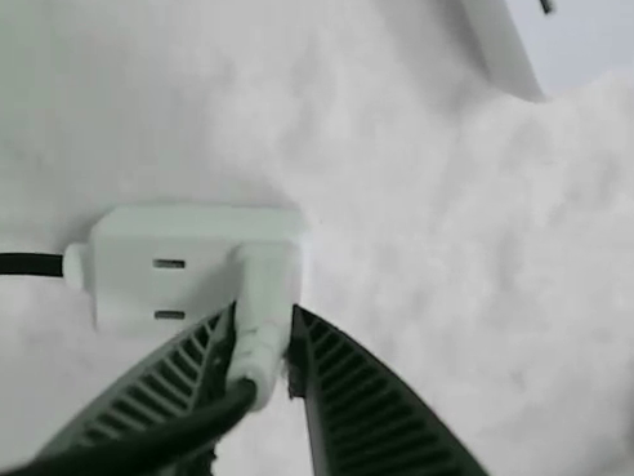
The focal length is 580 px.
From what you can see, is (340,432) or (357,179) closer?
(340,432)

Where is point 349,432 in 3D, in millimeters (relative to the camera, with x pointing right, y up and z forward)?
(5, -31, 95)

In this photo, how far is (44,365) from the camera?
149mm

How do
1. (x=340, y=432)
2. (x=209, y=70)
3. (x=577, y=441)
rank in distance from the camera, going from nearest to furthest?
(x=340, y=432) → (x=209, y=70) → (x=577, y=441)

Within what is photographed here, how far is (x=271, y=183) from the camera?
13.5 centimetres

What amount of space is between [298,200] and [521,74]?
0.055 metres

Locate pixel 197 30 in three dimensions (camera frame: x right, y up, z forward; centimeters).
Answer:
(-2.5, 4.4, 12.0)

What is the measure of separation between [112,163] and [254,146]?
0.108 feet

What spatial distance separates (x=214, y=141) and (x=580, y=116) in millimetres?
81

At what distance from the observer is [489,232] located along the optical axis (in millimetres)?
141

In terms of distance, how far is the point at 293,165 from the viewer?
134 mm

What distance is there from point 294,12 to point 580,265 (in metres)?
0.090

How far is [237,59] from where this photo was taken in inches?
4.83

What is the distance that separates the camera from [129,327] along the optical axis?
0.140 metres

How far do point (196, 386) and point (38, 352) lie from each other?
0.221 ft

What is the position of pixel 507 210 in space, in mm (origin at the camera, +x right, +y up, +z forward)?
(44, 6, 138)

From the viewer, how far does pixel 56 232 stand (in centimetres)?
13.7

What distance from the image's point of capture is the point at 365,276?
0.478 ft

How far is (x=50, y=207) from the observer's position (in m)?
0.134

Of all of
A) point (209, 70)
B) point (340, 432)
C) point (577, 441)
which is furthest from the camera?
point (577, 441)

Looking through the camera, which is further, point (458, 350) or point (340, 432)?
point (458, 350)

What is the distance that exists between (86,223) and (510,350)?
0.363 feet
